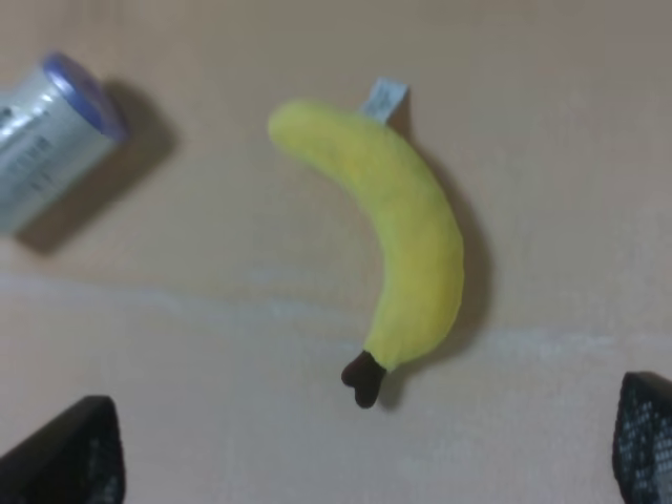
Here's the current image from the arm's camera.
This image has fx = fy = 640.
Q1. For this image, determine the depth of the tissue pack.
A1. can't see any tissue pack

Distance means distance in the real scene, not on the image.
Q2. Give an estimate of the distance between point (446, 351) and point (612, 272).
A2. 10.5cm

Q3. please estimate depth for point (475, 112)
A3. 38.3cm

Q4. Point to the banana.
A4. (394, 237)

